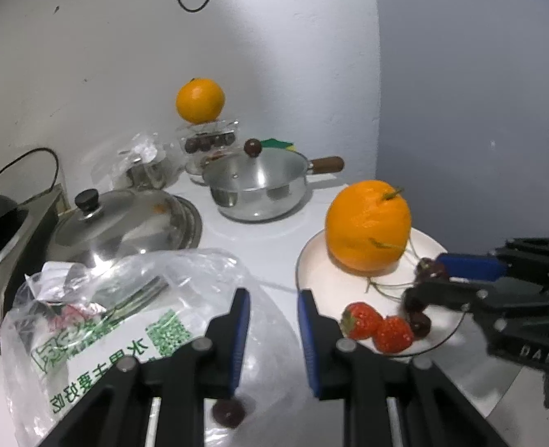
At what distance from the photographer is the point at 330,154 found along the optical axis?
762 mm

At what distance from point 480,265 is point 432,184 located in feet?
1.19

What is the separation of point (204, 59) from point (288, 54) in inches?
8.55

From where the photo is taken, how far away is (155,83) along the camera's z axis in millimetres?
474

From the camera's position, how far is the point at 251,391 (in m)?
0.17

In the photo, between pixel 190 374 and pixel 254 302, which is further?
pixel 254 302

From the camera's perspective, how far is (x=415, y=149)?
443 mm

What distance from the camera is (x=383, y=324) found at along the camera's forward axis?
17.9 cm

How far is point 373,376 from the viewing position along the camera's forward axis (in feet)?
0.19

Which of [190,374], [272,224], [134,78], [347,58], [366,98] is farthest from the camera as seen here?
[366,98]

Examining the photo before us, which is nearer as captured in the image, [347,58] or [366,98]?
[347,58]

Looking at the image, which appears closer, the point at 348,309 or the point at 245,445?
the point at 245,445

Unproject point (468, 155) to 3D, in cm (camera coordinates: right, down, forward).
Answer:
(33.5, -12.2, 33.1)

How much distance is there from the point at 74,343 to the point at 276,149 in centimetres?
42.2

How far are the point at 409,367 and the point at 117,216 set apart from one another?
0.36m

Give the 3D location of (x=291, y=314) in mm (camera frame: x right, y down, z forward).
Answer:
(17, 91, 242)

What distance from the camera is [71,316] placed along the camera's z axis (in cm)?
19.9

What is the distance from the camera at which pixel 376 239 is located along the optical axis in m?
0.22

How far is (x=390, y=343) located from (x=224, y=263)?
0.16 m

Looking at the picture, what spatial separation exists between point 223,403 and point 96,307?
173mm

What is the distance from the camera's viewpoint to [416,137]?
43.2 centimetres

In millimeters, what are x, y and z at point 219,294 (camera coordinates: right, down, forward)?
(-46, 59, 203)

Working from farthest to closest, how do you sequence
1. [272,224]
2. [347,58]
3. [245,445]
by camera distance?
1. [347,58]
2. [272,224]
3. [245,445]
